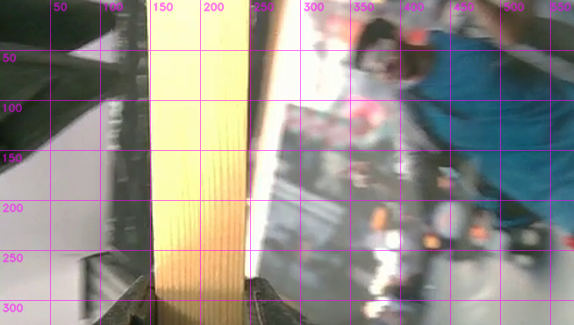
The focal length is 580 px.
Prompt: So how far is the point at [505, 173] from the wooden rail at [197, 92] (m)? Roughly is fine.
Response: About 0.29 meters

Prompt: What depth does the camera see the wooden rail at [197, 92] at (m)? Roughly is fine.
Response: About 0.12 meters

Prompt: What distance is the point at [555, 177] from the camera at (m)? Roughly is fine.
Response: About 0.35 meters

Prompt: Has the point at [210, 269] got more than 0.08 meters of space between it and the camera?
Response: Yes

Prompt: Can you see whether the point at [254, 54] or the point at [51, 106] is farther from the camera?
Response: The point at [254, 54]

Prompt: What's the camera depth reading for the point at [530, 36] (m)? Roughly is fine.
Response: About 0.35 meters

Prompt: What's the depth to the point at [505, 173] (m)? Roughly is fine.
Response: About 0.36 meters

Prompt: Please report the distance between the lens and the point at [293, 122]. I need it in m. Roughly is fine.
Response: About 0.48 meters

